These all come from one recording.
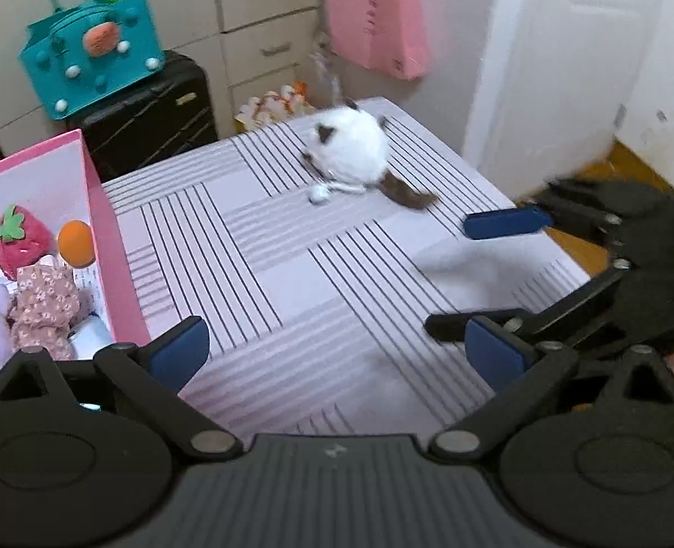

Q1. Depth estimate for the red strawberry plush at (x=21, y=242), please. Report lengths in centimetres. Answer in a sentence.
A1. In camera coordinates, the red strawberry plush at (x=21, y=242) has a depth of 28.7 centimetres.

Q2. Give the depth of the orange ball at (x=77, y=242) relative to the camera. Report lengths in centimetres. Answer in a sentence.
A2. The camera is separated from the orange ball at (x=77, y=242) by 31.8 centimetres.

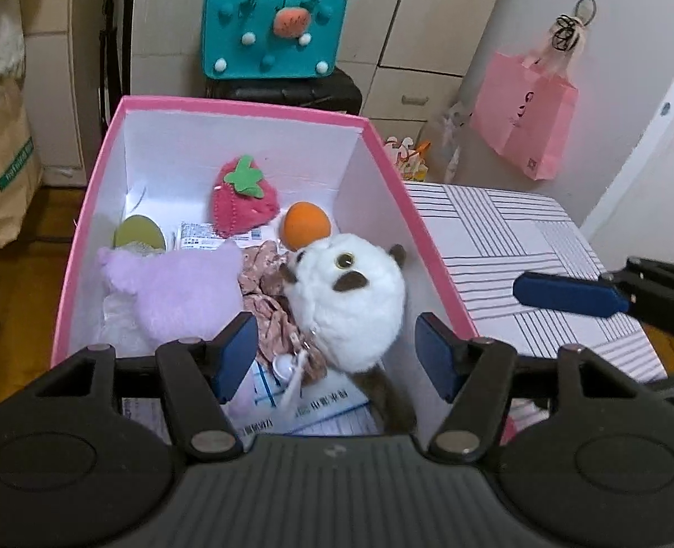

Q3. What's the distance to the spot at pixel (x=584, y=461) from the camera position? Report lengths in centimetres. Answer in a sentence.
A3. The depth of the spot at pixel (x=584, y=461) is 5.2 centimetres.

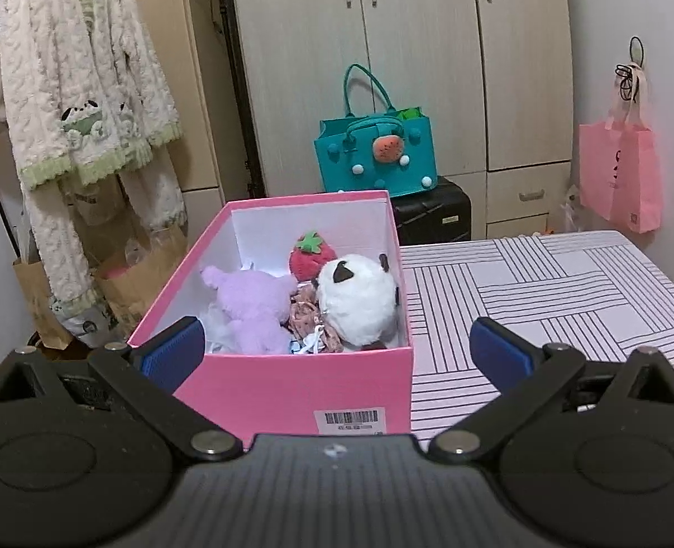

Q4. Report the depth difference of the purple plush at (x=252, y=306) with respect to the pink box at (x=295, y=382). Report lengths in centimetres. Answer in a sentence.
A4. Measured from the camera, the purple plush at (x=252, y=306) sits behind the pink box at (x=295, y=382) by 10.6 centimetres.

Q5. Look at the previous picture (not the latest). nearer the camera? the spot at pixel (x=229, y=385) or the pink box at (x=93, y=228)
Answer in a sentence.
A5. Measured from the camera, the closer of the spot at pixel (x=229, y=385) and the pink box at (x=93, y=228) is the spot at pixel (x=229, y=385).

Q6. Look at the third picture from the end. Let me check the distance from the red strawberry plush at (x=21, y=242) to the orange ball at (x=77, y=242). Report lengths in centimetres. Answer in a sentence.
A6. Between the red strawberry plush at (x=21, y=242) and the orange ball at (x=77, y=242), the distance is 5.5 centimetres.

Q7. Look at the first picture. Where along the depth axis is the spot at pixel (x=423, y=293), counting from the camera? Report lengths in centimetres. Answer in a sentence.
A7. Along the camera's viewing axis, the spot at pixel (x=423, y=293) is 33.7 centimetres out.

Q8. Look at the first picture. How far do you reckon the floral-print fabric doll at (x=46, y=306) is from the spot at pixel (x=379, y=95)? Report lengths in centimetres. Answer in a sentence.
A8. The floral-print fabric doll at (x=46, y=306) and the spot at pixel (x=379, y=95) sit about 106.5 centimetres from each other.

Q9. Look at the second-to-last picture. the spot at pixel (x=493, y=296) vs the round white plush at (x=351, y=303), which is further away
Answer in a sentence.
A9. Of the spot at pixel (x=493, y=296) and the round white plush at (x=351, y=303), the more distant from the viewpoint is the spot at pixel (x=493, y=296).

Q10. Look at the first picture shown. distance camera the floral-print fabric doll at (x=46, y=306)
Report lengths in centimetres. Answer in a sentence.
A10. Along the camera's viewing axis, the floral-print fabric doll at (x=46, y=306) is 23.4 centimetres out.

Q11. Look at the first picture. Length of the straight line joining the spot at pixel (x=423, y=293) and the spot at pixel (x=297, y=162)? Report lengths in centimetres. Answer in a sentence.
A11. distance from the spot at pixel (x=423, y=293) to the spot at pixel (x=297, y=162) is roughly 20.0 centimetres

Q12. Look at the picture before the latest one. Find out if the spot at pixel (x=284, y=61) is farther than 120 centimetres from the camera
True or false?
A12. False

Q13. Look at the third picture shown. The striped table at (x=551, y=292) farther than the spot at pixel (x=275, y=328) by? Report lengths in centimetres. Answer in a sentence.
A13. The extra depth of the striped table at (x=551, y=292) over the spot at pixel (x=275, y=328) is 7.2 centimetres.

